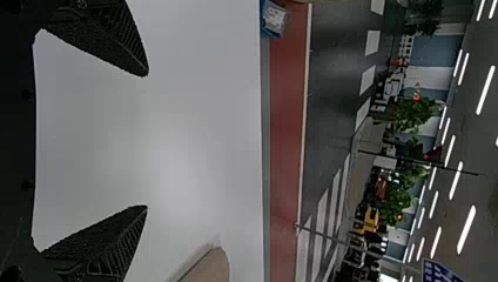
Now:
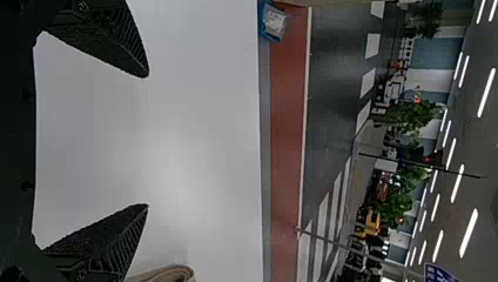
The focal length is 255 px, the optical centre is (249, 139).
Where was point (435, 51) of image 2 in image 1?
[435, 48]
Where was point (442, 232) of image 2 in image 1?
[440, 228]
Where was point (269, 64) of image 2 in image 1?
[269, 60]
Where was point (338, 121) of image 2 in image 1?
[338, 118]
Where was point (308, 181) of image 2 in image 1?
[307, 178]
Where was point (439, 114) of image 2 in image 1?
[439, 111]
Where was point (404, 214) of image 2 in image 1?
[403, 211]
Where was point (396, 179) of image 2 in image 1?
[395, 176]
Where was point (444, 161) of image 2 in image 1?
[443, 158]
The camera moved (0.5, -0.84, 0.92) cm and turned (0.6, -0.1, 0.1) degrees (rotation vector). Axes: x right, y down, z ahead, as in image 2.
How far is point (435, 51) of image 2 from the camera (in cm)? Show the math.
Match in image 1: (435, 48)
Lens distortion: small
Without the rotation = (435, 48) rotated by (-0.6, 0.1, -0.1) degrees = (435, 51)
Disparity in x = 435 − 435 = 0 px, too small to triangulate
Depth by eye ≈ 1041.8 cm
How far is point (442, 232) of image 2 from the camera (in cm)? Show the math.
Match in image 1: (440, 228)
Lens distortion: small
Without the rotation = (440, 228) rotated by (-0.6, 0.1, -0.1) degrees = (442, 231)
Disparity in y = 231 − 232 = -1 px, too small to triangulate
Depth by eye ≈ 657.2 cm
